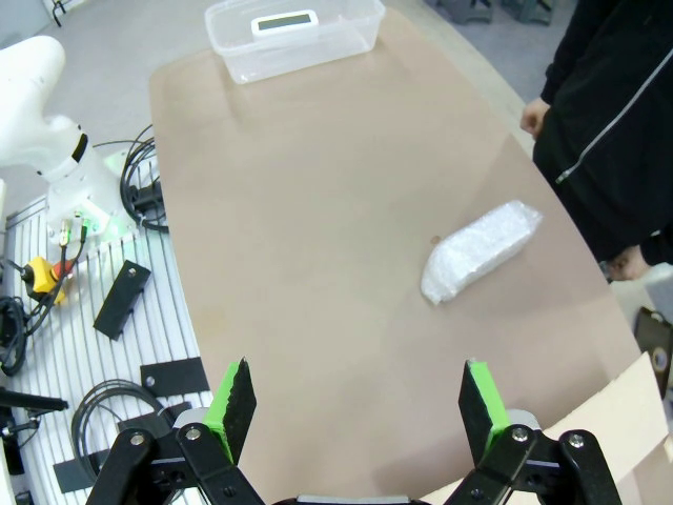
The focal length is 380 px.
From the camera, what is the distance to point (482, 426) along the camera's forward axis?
0.368ft

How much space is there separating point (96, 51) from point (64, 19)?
127.7 centimetres

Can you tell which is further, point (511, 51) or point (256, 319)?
point (511, 51)

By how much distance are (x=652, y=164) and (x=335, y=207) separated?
50.4cm

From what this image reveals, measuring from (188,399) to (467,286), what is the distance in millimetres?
469

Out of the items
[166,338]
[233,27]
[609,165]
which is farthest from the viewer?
[233,27]

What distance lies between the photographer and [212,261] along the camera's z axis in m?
0.521

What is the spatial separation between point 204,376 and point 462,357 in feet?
1.326

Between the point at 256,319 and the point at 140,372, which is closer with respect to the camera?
the point at 256,319

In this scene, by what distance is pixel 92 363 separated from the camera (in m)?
0.602

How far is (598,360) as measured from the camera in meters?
0.452

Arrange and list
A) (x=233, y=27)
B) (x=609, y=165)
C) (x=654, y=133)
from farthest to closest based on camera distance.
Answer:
(x=233, y=27), (x=609, y=165), (x=654, y=133)

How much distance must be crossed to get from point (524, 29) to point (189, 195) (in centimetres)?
270.1

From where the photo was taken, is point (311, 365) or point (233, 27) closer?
point (311, 365)

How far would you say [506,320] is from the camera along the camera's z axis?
0.481 meters

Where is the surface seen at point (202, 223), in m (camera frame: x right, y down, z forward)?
(-0.200, -0.056, 0.546)

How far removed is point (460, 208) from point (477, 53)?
2005 mm

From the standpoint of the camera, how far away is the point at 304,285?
506 millimetres

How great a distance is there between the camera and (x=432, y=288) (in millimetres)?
467

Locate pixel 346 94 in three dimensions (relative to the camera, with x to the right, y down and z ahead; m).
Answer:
(0.018, -0.301, 0.644)

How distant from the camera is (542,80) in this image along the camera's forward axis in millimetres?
1907

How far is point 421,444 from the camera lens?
0.423 metres

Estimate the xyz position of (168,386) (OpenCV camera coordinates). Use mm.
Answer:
(-281, 210, 576)
